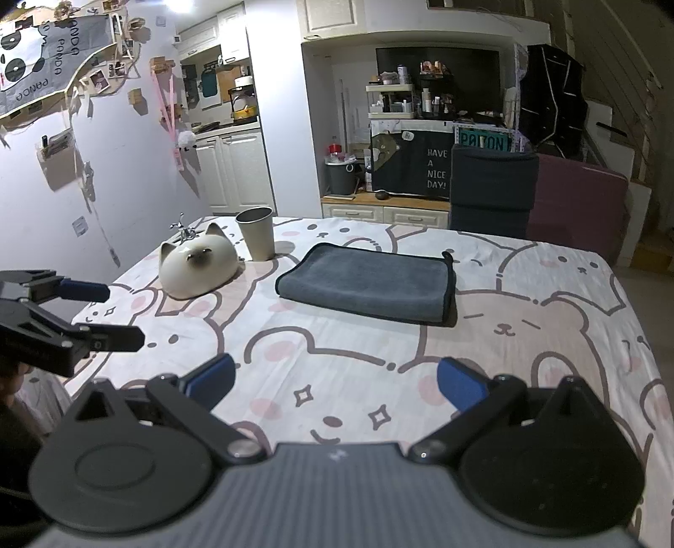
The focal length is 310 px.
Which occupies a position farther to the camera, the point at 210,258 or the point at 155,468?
the point at 210,258

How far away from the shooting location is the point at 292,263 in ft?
2.17

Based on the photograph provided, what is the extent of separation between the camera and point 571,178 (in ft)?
4.62

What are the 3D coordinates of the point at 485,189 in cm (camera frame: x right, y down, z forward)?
(61.0, -40.0, 114.8)

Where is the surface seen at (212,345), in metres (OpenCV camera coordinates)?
(-0.203, 0.096, 0.476)

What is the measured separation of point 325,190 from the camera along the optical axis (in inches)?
96.94

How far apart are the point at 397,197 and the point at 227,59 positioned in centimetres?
182.5

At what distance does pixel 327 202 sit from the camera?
2.43 meters

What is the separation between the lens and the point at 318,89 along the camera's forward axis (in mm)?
2058

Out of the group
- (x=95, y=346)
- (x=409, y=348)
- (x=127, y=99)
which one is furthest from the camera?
(x=127, y=99)

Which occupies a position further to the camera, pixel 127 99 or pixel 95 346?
pixel 127 99

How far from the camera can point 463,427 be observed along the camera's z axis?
0.207 feet

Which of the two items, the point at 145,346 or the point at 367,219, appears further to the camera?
the point at 367,219

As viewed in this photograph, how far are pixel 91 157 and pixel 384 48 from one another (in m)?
2.16

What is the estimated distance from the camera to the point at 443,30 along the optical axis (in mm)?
1391

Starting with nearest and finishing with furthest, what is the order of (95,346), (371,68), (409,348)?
(95,346) < (409,348) < (371,68)

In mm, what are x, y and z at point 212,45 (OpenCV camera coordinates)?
(-1069, -2069, 1929)

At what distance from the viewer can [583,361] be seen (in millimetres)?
355

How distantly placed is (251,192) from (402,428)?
2.66m

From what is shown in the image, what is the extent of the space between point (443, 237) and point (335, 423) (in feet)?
1.66

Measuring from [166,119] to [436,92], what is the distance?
1741 mm

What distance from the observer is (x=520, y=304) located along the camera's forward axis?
479 mm

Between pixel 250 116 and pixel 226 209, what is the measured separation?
3.219 feet
